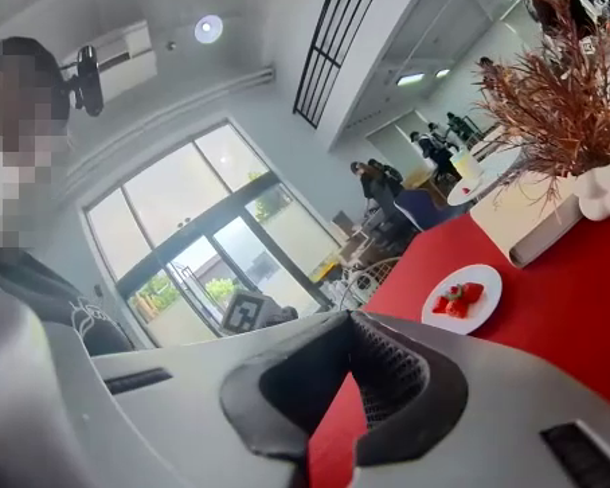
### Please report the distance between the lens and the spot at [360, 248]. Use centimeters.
300.7 centimeters

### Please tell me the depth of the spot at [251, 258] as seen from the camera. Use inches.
137.5 inches

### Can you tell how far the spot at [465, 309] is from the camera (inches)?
9.4 inches

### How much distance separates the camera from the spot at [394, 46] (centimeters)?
193.8 centimeters

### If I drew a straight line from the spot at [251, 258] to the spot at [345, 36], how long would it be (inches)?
150.0 inches

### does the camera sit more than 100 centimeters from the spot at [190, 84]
yes

